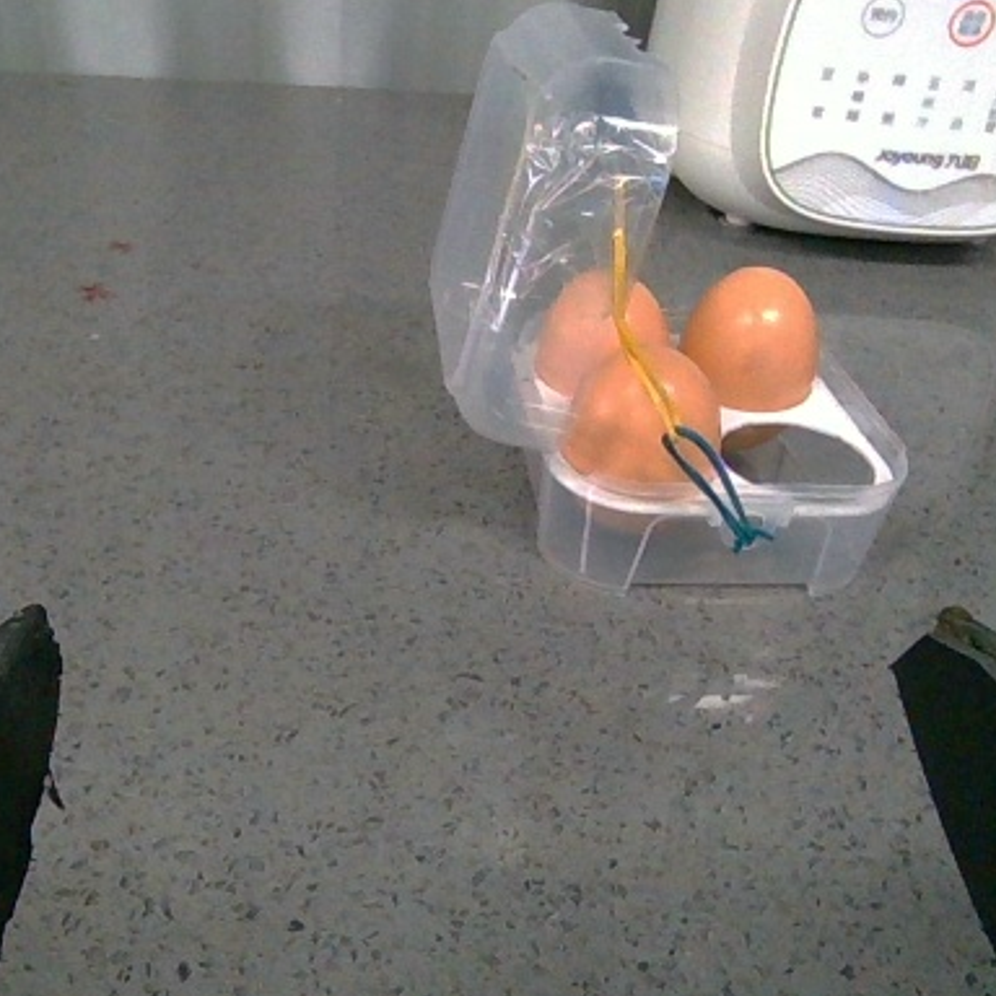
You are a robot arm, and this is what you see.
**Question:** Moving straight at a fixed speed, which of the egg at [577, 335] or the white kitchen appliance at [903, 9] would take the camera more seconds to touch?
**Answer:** The white kitchen appliance

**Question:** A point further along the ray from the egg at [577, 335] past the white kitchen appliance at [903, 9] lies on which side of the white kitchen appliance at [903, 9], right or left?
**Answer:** Right

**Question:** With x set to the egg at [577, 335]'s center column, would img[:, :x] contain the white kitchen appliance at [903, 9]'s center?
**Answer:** No

